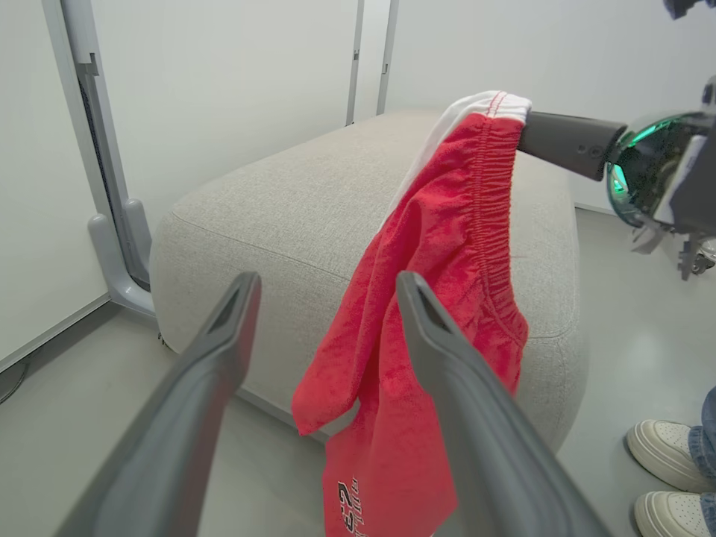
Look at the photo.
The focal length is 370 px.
Is the point at (x=66, y=304) more distant from the camera than 0.9m? (yes/no)
no
Please tell me the depth of the sofa at (x=280, y=201) as seen from the camera. I need it in meters.
approx. 0.468m
I'd like the distance from the camera to the point at (x=271, y=230). I need it in meters.
approx. 0.426m
hanging shorts visible? (yes/no)
yes
